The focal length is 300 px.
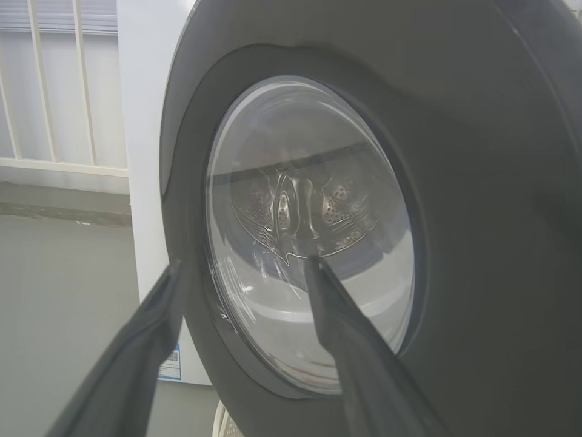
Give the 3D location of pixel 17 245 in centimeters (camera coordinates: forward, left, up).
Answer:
(103.1, 105.1, -10.2)

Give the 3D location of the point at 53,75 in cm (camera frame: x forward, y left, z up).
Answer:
(114.3, 97.8, 59.5)

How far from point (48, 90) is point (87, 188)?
0.460 m

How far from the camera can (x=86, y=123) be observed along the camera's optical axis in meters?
1.214

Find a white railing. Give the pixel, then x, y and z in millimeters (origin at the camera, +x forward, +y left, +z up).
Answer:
(2, 91), at (1113, 1197, 536)

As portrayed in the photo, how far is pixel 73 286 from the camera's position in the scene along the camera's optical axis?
873 millimetres

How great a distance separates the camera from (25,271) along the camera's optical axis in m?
0.901

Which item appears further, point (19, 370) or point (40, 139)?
point (40, 139)

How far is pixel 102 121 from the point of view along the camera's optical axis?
48.62 inches

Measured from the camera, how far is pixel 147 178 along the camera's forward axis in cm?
44.3

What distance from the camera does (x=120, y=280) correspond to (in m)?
0.943

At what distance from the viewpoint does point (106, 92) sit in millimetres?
1195

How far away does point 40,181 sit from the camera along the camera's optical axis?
1.361 meters

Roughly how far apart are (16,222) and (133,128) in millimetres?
1266

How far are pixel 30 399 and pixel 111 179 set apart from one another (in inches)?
43.71

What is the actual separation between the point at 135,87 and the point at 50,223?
4.004 feet

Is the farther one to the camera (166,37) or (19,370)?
(19,370)

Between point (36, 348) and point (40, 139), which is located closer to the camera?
point (36, 348)
